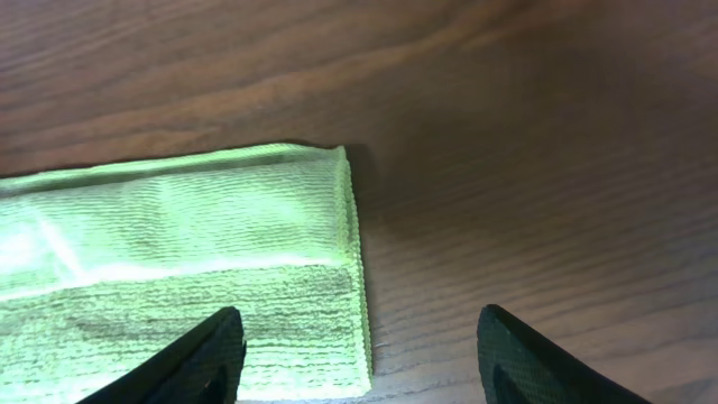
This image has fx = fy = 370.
The approach-axis offset between the TCP and the green cloth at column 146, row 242 is 8.6 cm.
With respect to the fingers, the green cloth is located on the left.
